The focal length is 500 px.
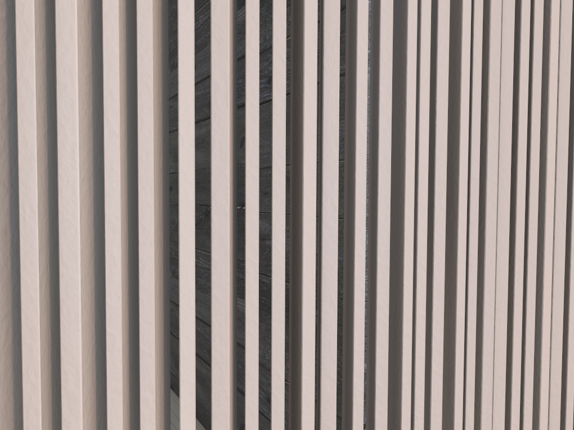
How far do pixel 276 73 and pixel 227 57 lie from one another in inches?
2.0

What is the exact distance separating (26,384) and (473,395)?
482mm

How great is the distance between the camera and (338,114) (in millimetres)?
481

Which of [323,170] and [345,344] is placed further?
[345,344]

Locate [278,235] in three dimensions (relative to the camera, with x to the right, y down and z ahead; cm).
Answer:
(-1, 2, 46)

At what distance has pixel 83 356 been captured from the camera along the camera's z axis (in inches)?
14.9

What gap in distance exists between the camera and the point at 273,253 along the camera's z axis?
0.46 meters

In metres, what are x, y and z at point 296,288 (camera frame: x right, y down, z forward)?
(0.01, 0.07, 0.50)

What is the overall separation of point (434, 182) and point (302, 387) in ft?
0.87

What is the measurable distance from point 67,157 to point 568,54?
0.63 m

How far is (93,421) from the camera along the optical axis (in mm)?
399

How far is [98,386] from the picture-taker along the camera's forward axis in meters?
0.41

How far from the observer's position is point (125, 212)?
0.40 metres

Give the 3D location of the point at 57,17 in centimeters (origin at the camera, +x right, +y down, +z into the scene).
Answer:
(-17, -14, 36)

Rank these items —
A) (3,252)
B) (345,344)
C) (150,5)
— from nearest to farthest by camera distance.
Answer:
(3,252)
(150,5)
(345,344)

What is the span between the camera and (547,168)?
2.13 ft

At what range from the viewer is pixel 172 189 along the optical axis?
2434 millimetres

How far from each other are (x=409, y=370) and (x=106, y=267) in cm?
34

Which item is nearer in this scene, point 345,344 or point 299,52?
point 299,52

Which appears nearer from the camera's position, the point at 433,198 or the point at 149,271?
the point at 149,271

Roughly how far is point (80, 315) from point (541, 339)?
577 mm

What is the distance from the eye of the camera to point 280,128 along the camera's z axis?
1.49ft

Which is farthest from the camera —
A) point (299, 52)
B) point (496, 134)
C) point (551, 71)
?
point (551, 71)
